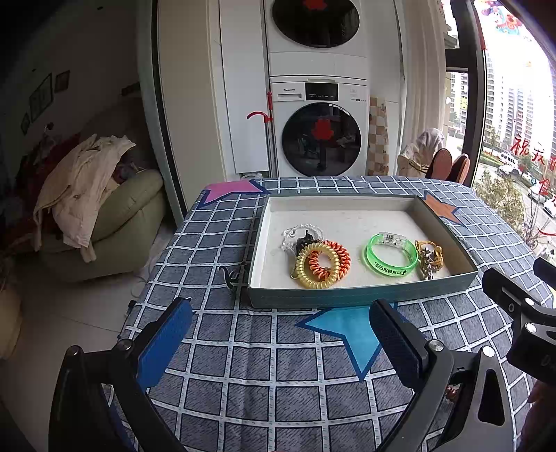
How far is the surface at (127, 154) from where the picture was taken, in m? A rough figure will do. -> Approximately 0.92 m
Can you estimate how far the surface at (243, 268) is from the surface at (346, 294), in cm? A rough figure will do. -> Approximately 14 cm
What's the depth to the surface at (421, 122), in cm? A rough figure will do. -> Approximately 92 cm
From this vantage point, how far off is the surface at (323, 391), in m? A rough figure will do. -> Approximately 0.15 m
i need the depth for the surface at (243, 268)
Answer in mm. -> Approximately 279 mm
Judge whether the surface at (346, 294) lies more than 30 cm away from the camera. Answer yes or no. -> No
